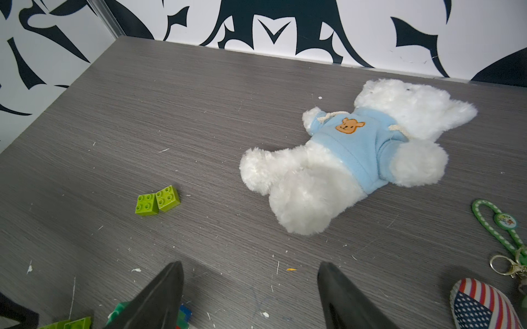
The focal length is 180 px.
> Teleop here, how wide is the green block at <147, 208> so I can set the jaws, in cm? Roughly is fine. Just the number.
4
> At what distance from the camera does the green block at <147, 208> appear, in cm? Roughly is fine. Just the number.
32
